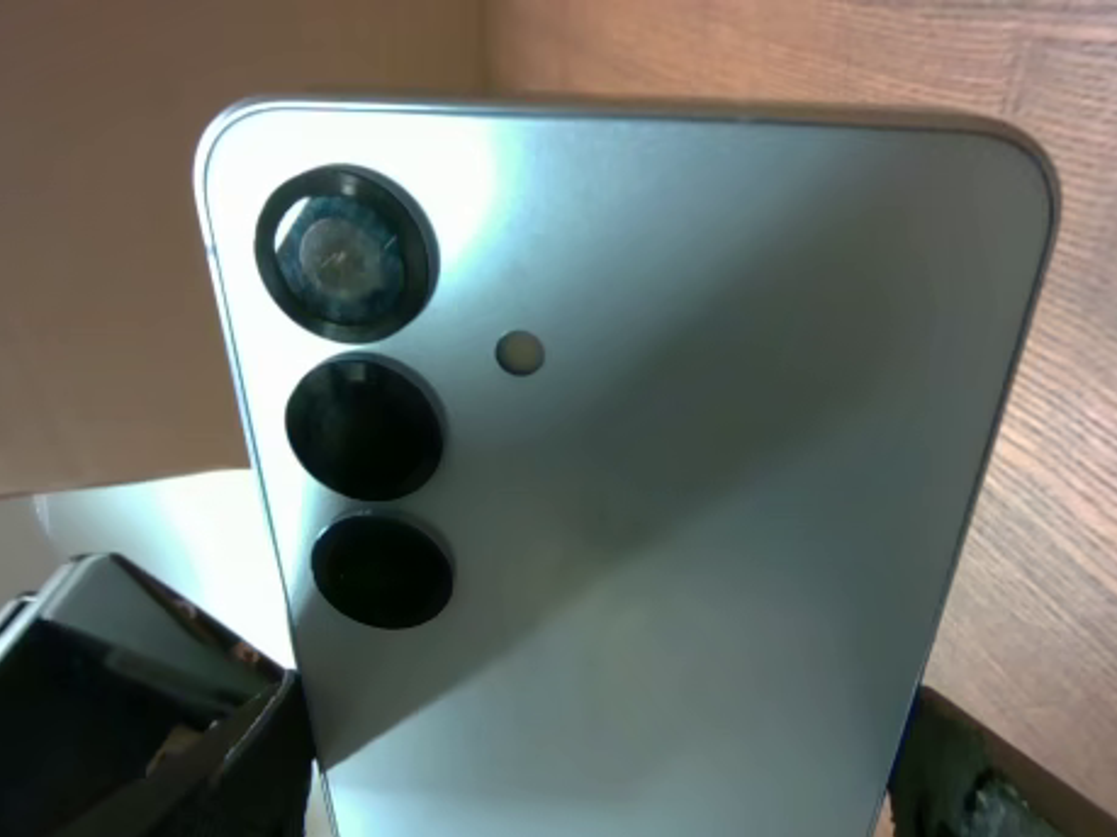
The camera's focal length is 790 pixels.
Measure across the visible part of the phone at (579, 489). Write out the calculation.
Real size ≈ 6.8 cm
Endpoints: (261, 485), (974, 495)
Size in pixels = √((974 - 261)² + (495 - 485)²) = 713 px
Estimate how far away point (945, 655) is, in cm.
22.8
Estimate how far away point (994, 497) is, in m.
0.200
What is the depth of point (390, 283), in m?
0.067
